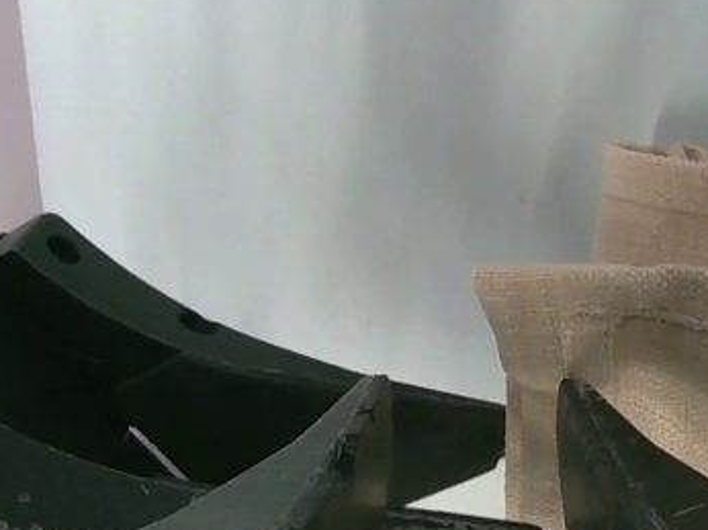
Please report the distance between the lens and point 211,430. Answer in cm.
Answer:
I'd say 19.2 centimetres.
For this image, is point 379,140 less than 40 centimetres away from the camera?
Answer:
Yes.
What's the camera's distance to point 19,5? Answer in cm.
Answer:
54.5 centimetres or so.
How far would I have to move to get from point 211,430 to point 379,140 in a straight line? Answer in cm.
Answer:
It's about 11.2 centimetres.
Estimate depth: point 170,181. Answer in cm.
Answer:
Somewhere near 40.7 centimetres.
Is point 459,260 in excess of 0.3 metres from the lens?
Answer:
No.
